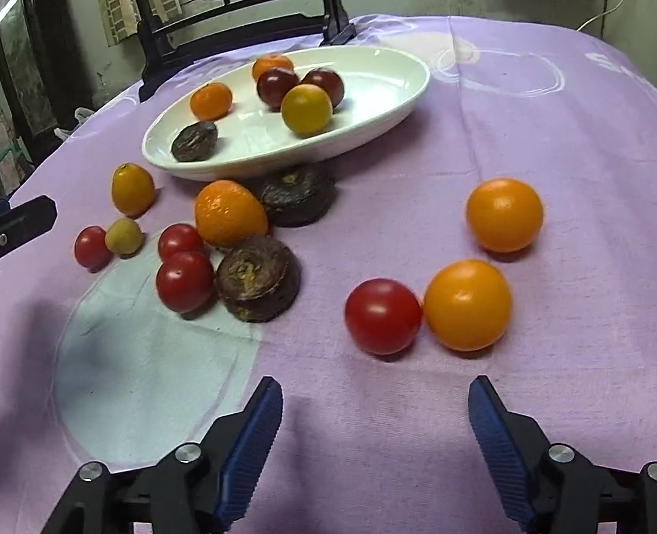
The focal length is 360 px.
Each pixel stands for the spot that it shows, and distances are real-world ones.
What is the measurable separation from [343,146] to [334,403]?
15.2cm

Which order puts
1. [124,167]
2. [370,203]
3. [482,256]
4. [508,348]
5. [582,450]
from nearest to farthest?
[582,450] → [508,348] → [482,256] → [370,203] → [124,167]

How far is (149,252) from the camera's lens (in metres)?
0.23

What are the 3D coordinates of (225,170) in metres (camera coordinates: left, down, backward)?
(0.065, -0.060, -0.212)

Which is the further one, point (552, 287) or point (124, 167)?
point (124, 167)

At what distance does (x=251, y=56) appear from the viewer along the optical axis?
0.50m

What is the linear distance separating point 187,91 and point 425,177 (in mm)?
407

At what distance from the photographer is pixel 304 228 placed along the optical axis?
0.674ft

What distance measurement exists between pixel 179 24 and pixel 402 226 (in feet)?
1.91

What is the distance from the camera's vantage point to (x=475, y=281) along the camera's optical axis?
0.404 ft

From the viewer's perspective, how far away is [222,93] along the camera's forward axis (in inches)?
12.55

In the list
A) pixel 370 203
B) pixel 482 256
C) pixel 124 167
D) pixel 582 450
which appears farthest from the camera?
pixel 124 167

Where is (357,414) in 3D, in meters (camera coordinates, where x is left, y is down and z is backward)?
(-0.010, 0.056, -0.129)

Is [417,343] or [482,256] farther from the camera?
[482,256]

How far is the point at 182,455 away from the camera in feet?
0.24

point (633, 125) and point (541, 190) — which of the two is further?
point (633, 125)

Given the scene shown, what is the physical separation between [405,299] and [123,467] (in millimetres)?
150

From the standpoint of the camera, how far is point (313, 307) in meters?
0.17

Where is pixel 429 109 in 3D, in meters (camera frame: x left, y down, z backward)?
(-0.081, -0.133, -0.273)

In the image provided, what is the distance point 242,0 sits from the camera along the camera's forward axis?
436 mm

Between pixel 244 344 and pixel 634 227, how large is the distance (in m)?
0.22

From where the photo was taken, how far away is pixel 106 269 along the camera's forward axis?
0.748 ft
